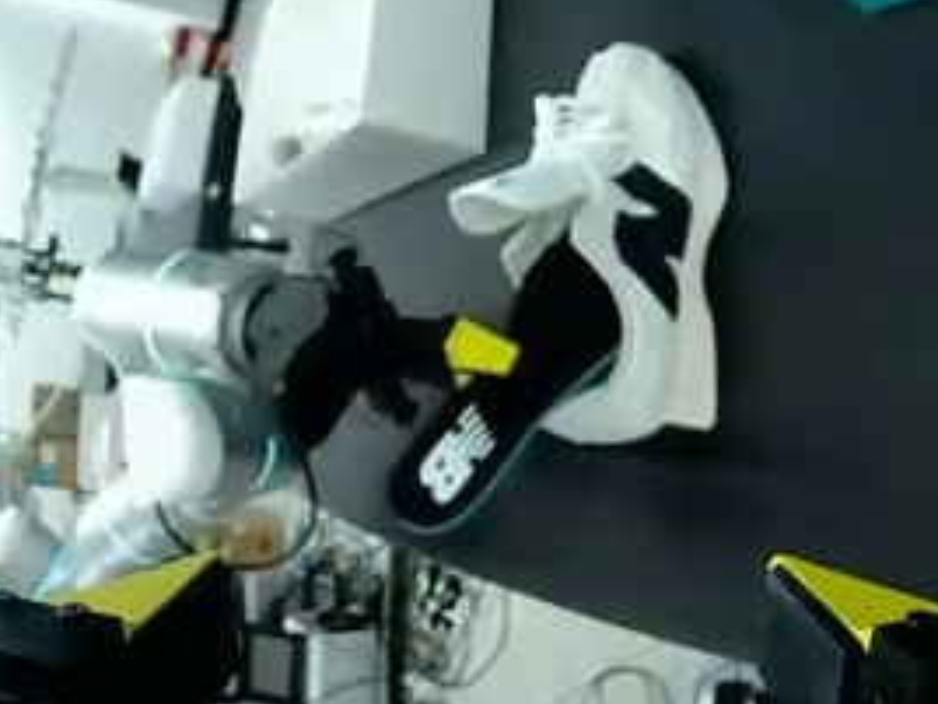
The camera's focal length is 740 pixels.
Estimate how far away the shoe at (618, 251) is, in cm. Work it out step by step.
Actual size ≈ 24.5 cm
Edges: (552, 98), (694, 426)
Size in pixels = √((694 − 552)² + (426 − 98)²) = 357 px
Distance from the camera = focal length × actual size ÷ size in pixels = 740 × 24.5 ÷ 357 = 50.8 cm
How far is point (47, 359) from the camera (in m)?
3.98
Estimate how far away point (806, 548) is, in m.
0.40
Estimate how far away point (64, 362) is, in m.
4.05
